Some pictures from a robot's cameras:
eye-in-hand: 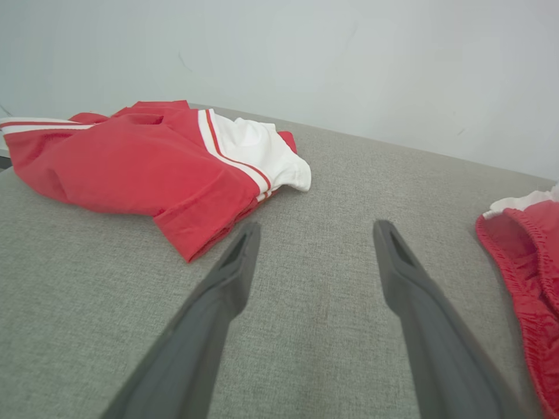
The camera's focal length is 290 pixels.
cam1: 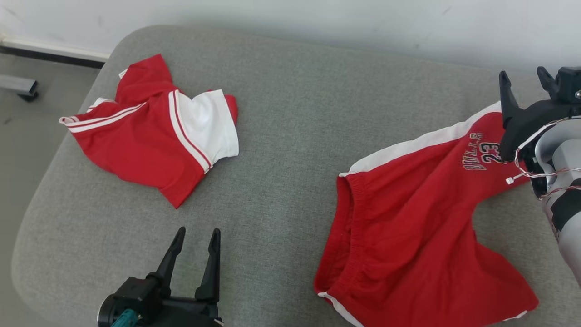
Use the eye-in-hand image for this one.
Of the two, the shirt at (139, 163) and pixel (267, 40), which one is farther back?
pixel (267, 40)
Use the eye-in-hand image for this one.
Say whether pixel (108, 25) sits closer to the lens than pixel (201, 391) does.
No.
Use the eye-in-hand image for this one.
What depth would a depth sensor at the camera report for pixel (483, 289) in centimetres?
19.4
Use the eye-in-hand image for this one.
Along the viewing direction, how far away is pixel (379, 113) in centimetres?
55.1
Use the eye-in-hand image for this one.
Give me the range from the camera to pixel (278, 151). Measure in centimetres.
28.2
